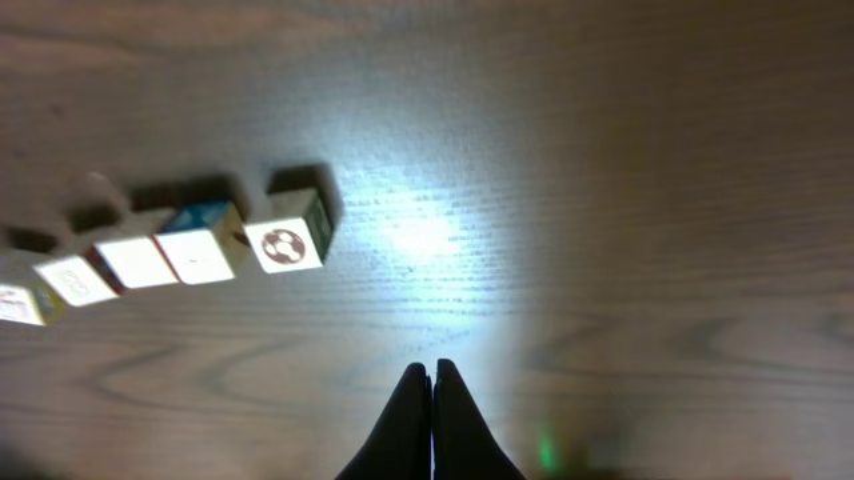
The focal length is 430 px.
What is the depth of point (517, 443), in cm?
33.6
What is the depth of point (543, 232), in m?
0.229
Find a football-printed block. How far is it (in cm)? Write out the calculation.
Position in the image: (288, 234)
Endpoints: (249, 238), (330, 225)
Span in pixels = sqrt((330 - 249)**2 + (238 - 225)**2) = 82 px
Real span ~ 4.1 cm
Distance = focal length * real span / span in pixels = 430 * 4.1 / 82 = 21.5 cm
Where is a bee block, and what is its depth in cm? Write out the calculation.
Position in the image: (131, 254)
Endpoints: (133, 215), (143, 286)
Span in pixels = sqrt((143 - 133)**2 + (286 - 215)**2) = 72 px
Real span ~ 3.8 cm
Distance = focal length * real span / span in pixels = 430 * 3.8 / 72 = 22.7 cm
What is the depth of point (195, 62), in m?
0.190
